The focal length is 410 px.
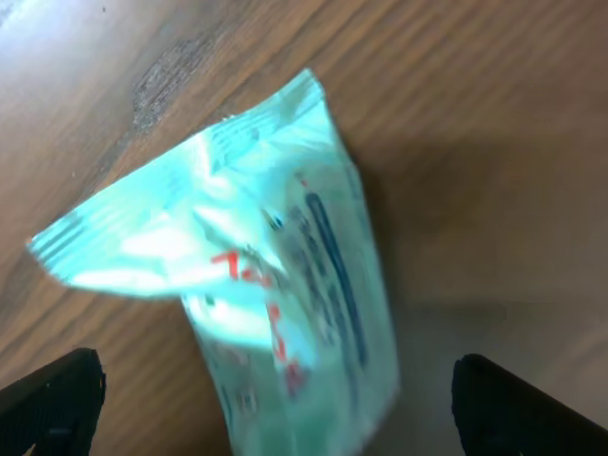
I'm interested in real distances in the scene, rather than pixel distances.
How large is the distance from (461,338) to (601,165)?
0.09m

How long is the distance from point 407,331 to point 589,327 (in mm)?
89

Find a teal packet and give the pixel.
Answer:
(251,267)

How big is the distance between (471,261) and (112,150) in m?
0.13

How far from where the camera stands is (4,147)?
11.0 centimetres

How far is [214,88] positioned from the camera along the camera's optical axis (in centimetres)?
11.9

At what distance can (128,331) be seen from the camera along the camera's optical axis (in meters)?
0.14

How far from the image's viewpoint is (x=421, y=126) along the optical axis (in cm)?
13.9

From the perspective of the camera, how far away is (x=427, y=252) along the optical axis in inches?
6.13

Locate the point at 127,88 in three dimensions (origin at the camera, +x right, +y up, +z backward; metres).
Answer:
(-0.050, 0.040, -0.113)

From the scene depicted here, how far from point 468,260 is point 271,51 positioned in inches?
4.13

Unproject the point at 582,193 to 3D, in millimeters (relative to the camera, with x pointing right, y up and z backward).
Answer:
(107, 13, -164)

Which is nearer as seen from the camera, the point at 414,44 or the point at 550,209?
the point at 414,44

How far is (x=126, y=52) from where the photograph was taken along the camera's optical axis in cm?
11.0

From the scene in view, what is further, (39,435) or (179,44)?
(179,44)

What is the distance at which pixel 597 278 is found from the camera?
18.0 cm

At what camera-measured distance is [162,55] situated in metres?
0.11

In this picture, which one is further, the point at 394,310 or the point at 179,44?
the point at 394,310
